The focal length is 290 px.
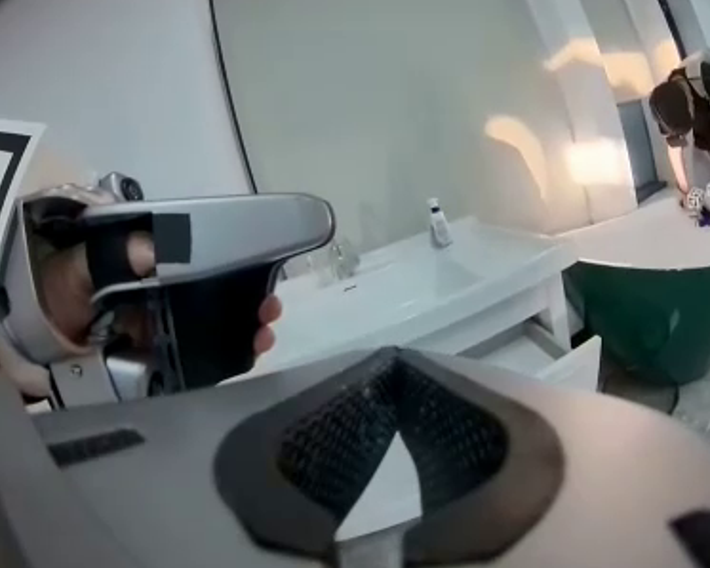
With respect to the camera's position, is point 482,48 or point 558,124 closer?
point 482,48

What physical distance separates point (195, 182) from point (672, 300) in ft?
4.481

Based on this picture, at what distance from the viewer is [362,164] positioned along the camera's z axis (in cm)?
100.5

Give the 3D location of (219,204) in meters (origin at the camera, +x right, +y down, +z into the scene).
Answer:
(-0.054, -0.029, 0.109)

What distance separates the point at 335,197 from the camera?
103.1 cm

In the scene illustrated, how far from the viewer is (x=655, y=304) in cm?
48.6

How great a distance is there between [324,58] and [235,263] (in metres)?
1.138

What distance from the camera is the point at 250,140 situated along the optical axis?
95.5cm

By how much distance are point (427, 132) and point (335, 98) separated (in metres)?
0.380

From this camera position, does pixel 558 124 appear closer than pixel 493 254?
No

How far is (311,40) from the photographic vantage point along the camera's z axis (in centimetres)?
86.0

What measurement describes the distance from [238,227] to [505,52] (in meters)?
1.441

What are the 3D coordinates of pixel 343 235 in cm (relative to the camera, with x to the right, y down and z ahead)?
(-4.5, -17.8, 106.9)

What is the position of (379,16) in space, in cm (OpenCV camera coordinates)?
(5.5, -105.6, 83.7)

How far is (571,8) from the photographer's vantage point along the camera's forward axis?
68.5 centimetres

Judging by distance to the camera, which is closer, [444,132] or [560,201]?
[444,132]

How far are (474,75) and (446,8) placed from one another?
1.125 feet

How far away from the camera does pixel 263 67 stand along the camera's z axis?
882 mm

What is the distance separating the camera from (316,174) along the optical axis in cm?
100.4

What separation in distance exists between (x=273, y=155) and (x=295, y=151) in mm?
85

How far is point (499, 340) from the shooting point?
0.667 metres
